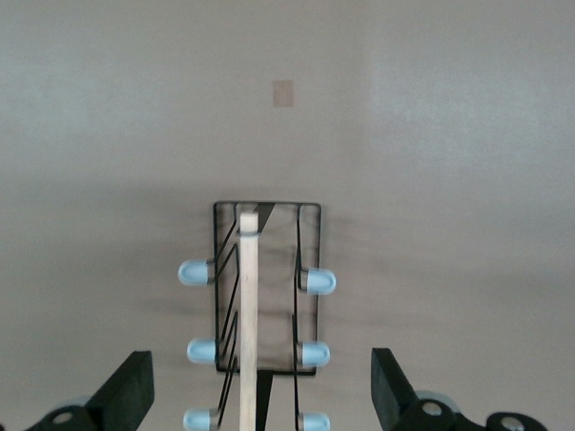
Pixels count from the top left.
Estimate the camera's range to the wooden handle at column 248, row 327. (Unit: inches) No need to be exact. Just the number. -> 11
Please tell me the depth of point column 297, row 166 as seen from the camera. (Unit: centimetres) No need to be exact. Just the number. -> 44
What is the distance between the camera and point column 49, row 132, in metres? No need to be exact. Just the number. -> 0.45
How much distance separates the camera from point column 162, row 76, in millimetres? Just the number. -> 432
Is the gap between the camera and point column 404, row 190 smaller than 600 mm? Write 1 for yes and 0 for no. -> 1
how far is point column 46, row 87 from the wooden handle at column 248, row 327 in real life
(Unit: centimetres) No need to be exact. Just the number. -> 38
